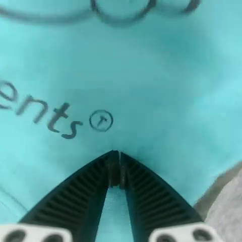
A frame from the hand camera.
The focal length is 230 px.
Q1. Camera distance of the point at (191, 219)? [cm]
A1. 8.2

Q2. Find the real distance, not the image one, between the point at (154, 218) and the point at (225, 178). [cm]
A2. 14.0

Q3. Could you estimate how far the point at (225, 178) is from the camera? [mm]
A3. 198

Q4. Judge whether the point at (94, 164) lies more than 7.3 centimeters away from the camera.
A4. Yep

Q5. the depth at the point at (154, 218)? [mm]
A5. 84

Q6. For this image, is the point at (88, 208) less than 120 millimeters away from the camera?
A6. Yep

